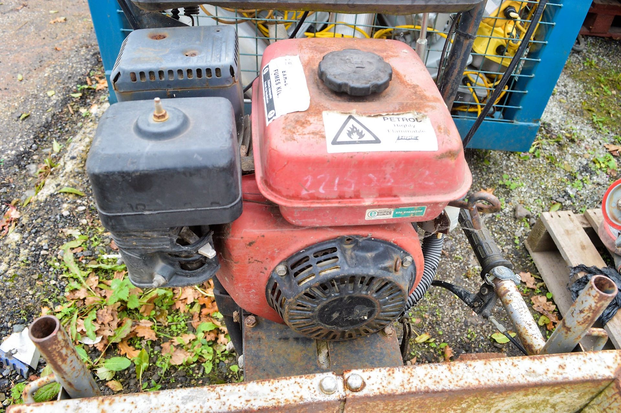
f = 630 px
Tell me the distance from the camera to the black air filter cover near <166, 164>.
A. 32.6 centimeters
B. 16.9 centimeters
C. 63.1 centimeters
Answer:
C
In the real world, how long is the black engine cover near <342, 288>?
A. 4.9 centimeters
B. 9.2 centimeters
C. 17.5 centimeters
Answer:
C
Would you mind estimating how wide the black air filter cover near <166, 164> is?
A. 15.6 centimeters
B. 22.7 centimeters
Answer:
A
